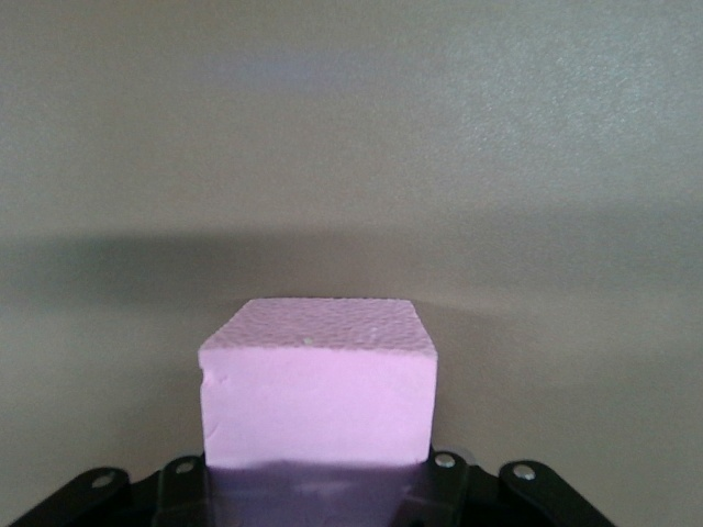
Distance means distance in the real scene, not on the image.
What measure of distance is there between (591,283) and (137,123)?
17.7cm

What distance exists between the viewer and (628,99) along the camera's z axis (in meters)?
0.14

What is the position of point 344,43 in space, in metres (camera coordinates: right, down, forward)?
(-0.003, -0.076, 0.144)

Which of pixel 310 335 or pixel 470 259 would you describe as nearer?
pixel 310 335

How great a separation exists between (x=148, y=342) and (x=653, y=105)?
0.20m

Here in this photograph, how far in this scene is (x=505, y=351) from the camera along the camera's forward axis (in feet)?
0.53

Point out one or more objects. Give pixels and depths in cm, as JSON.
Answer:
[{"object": "pink block", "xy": [319, 395], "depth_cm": 10.1}]

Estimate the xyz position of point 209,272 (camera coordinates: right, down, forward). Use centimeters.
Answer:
(-5.6, 0.3, 16.3)

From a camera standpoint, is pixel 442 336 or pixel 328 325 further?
pixel 442 336

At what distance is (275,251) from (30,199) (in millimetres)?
97

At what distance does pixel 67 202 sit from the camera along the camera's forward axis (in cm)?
16.2

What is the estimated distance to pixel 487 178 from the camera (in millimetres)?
151

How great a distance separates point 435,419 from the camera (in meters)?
0.17

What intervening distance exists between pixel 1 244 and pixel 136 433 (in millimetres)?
93

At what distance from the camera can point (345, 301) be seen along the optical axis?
0.15 m

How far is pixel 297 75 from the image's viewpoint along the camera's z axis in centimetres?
14.7

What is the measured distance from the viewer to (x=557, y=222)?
0.15 meters

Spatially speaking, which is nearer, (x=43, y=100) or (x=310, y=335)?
(x=310, y=335)
